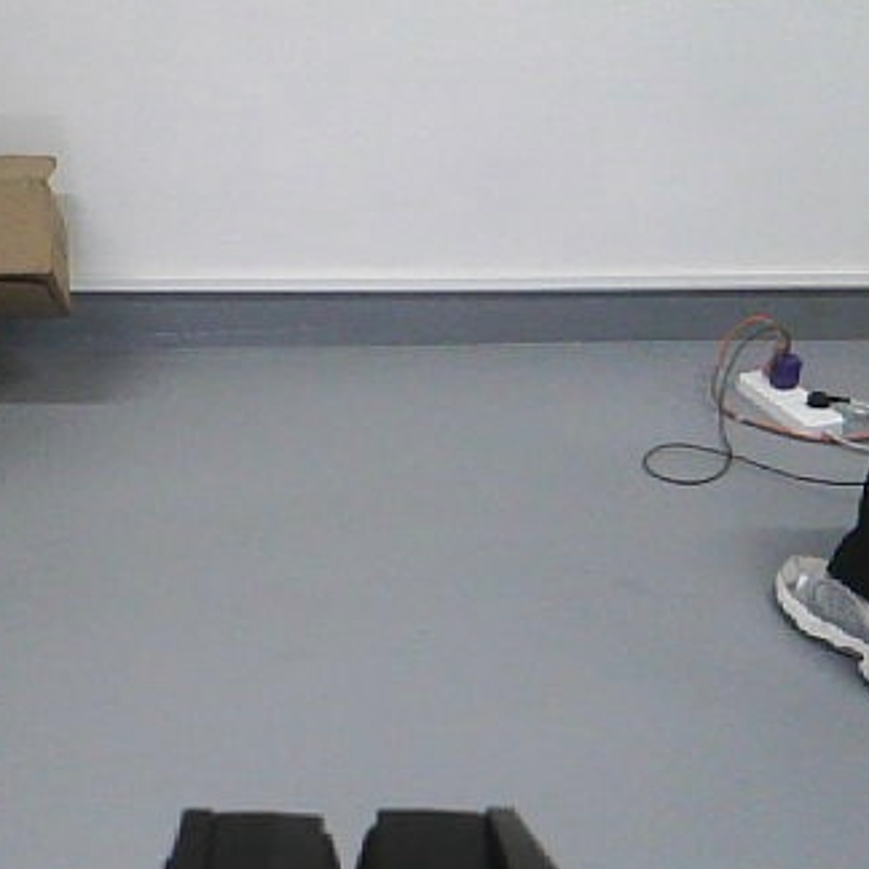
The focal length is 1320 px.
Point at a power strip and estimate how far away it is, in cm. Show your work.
Pixel: (787, 409)
Edge pixels: (738, 385), (840, 426)
Apparent size = sqrt((840 - 738)^2 + (426 - 385)^2) = 110 px
Physical size: about 19.0 cm
Distance from the camera = focal length * physical size / apparent size = 1320 * 19.0 / 110 = 228.0 cm
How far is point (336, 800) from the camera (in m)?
1.459
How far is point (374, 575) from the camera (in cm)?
185.4
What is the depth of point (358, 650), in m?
1.700
